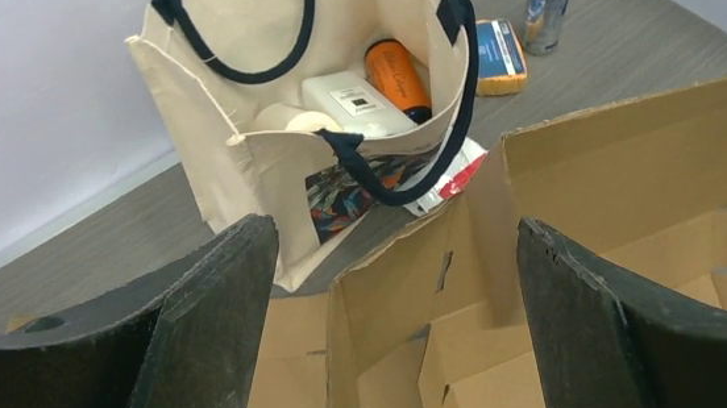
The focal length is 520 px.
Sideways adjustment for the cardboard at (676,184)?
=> 16.7 cm right
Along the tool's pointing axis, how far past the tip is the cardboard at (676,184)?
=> about 10.7 cm
